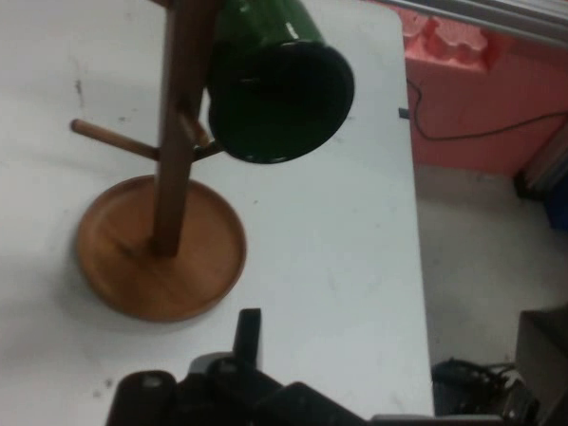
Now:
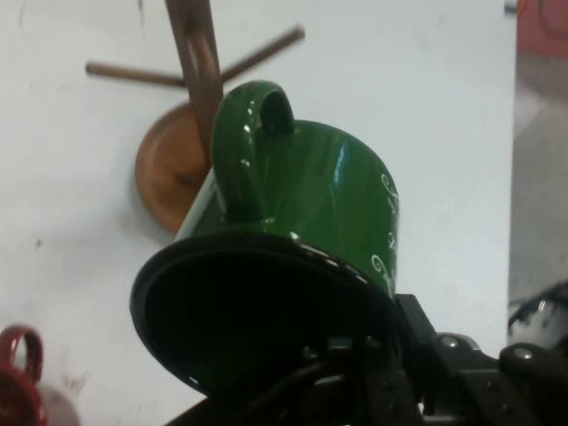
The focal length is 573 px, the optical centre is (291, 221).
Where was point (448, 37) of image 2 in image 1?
[357, 136]
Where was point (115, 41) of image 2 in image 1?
[48, 119]
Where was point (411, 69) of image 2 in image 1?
[329, 160]
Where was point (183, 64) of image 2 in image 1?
[166, 133]
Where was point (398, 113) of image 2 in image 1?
[321, 197]
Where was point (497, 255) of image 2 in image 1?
[416, 322]
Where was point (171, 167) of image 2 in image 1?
[112, 239]
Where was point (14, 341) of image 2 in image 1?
out of view
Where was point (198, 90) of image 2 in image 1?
[171, 160]
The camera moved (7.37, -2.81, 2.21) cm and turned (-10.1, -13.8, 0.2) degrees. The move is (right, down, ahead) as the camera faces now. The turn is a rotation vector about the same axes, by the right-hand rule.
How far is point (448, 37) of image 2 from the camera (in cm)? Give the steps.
Same point in image 1: (357, 136)
Lens distortion: small
With the camera's turn undone = (357, 136) rotated by (10.1, 13.8, -0.2) degrees = (510, 19)
Parallax in x = 510 - 448 = 62 px
Pixels from centre = 510 - 291 = 219 px
Depth = (focal length * move right - pixels from centre * move ahead) / parallax = (573 * 7.37 - 219 * 2.21) / 62 = (4223.01 - 483.99) / 62 = 3739.02 / 62 = 60.3 cm
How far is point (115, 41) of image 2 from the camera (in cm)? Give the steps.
Same point in image 1: (48, 119)
Lens distortion: small
With the camera's turn undone = (48, 119) rotated by (10.1, 13.8, -0.2) degrees = (191, 22)
Parallax in x = 191 - 115 = 76 px
Pixels from centre = 191 - 291 = -100 px
Depth = (focal length * move right - pixels from centre * move ahead) / parallax = (573 * 7.37 - (-100) * 2.21) / 76 = (4223.01 - (-221)) / 76 = 4444.01 / 76 = 58.5 cm
